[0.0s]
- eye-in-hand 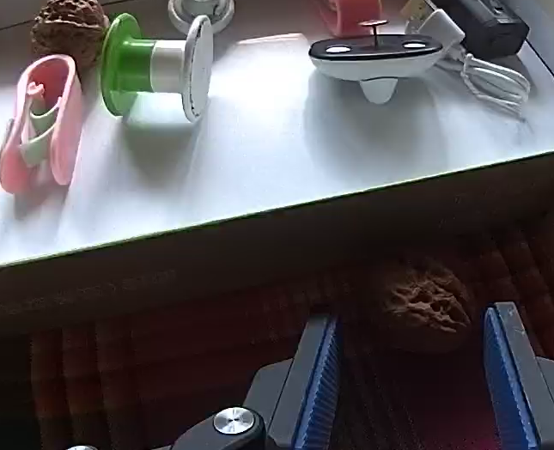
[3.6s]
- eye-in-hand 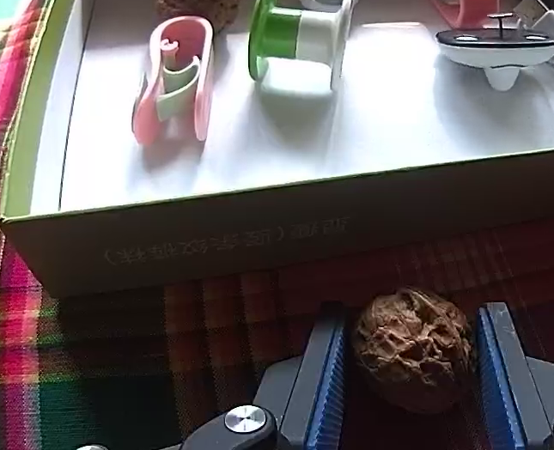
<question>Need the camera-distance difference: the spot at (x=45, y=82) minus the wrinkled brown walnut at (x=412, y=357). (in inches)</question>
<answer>1.6 inches.</answer>
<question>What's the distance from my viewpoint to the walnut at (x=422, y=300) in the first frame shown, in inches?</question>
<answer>4.7 inches.</answer>
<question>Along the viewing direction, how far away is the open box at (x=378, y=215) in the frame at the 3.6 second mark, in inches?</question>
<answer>5.0 inches.</answer>
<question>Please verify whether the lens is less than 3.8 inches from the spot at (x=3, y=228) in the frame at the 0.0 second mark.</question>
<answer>No.</answer>
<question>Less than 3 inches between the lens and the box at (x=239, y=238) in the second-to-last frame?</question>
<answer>No.</answer>
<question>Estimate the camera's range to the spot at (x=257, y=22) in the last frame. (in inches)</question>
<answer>6.1 inches.</answer>
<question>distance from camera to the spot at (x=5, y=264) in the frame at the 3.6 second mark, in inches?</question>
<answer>5.7 inches.</answer>
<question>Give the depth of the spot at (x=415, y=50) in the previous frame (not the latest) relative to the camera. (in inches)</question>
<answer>6.4 inches.</answer>
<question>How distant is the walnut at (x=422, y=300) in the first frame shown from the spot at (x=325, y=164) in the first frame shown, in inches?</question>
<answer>2.5 inches.</answer>
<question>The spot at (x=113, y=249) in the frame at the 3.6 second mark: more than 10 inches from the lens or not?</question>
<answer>No.</answer>
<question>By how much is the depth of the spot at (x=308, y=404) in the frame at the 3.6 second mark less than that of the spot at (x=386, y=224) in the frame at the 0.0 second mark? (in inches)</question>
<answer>1.7 inches.</answer>
